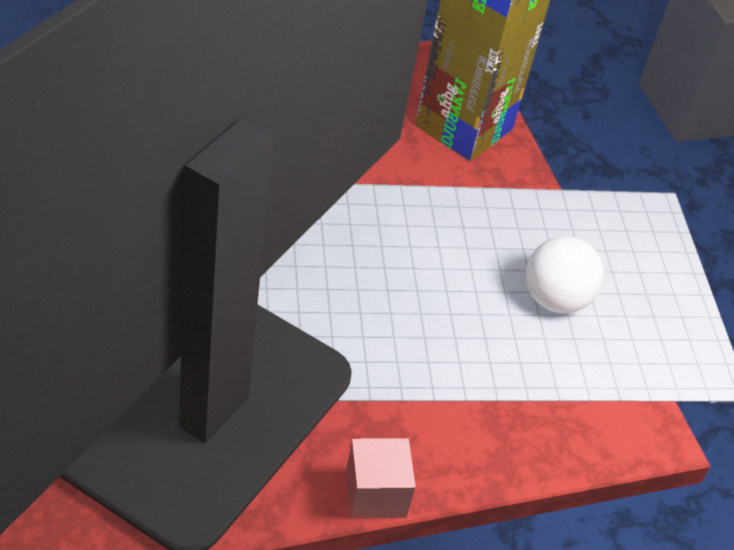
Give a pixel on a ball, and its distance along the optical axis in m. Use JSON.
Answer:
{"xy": [564, 274], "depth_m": 1.019}

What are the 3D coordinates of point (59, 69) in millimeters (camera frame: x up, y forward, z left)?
(96, 572, 144)

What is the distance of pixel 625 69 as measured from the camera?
2634 millimetres

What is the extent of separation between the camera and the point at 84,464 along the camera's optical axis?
2.929 feet

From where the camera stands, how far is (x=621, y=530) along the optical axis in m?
1.853

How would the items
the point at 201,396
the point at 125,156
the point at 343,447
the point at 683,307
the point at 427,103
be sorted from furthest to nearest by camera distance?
the point at 427,103, the point at 683,307, the point at 343,447, the point at 201,396, the point at 125,156

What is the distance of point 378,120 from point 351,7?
16.5 cm

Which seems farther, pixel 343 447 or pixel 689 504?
pixel 689 504

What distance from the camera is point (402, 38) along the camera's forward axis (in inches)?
36.93

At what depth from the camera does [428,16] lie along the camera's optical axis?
2669mm

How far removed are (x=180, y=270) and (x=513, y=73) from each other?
47.1 centimetres

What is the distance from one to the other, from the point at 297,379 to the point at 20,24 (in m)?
1.741

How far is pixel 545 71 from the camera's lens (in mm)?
2593

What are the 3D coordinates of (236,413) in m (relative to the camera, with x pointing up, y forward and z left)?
(-0.107, 0.939, 0.100)

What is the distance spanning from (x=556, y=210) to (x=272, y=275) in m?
0.284

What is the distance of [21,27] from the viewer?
8.095ft

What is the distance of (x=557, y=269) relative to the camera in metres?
1.020

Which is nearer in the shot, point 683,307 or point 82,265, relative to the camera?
point 82,265
